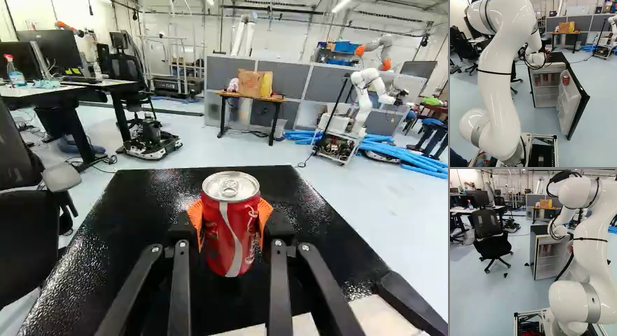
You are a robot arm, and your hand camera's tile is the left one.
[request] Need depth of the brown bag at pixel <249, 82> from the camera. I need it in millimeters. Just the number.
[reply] 2158
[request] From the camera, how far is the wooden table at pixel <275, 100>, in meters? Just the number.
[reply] 2.267
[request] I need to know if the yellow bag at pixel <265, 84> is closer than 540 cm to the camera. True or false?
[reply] True
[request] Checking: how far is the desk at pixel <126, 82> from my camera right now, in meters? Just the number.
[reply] 1.743
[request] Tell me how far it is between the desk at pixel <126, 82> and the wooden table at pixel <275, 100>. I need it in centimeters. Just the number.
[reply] 178.0
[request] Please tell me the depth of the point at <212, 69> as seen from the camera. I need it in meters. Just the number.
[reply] 2.759
